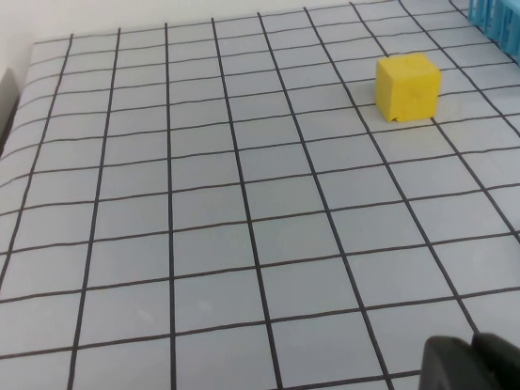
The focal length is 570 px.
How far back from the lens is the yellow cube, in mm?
About 430 millimeters from the camera.
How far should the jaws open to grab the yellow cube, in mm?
About 50 millimeters, judging by the image.
